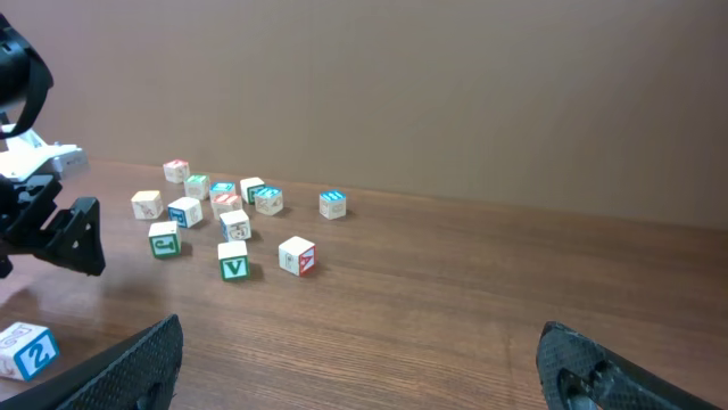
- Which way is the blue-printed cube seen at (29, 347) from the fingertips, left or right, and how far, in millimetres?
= left by 250
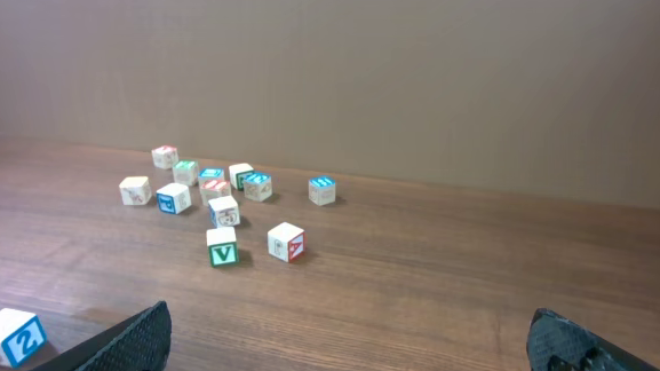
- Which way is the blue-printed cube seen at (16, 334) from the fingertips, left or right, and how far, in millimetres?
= left by 250
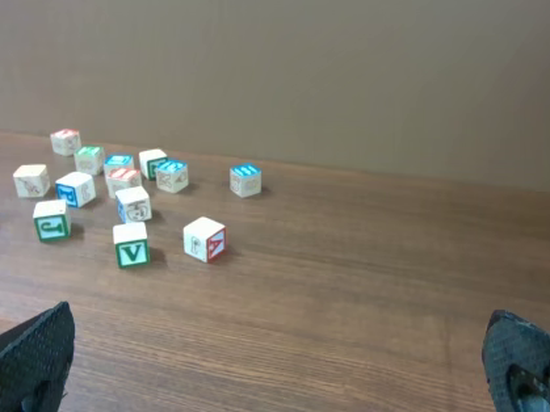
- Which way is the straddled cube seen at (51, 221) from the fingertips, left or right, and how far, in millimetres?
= left by 232
